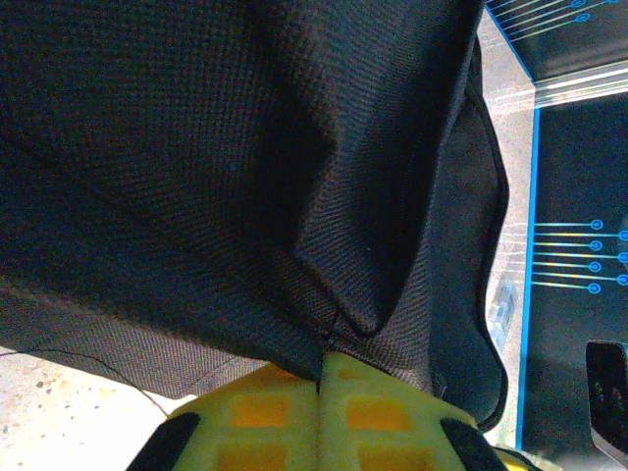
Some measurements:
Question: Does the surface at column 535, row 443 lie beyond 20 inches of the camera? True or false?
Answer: True

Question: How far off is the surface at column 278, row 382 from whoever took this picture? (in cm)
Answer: About 7.5 centimeters

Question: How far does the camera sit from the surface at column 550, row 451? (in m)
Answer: About 0.666 meters

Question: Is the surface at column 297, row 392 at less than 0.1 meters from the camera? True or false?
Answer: True

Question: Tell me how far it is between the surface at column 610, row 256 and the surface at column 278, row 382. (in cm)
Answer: About 75.7 centimeters

